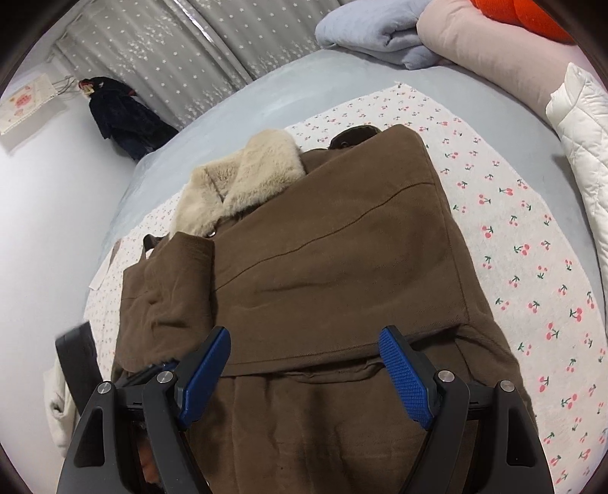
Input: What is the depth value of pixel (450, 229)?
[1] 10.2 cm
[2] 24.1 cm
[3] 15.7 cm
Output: 3
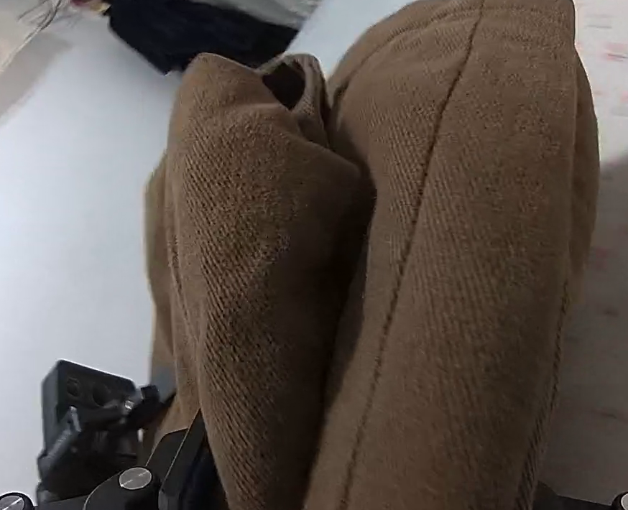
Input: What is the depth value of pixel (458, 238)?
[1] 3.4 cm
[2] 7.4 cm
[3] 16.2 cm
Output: 2
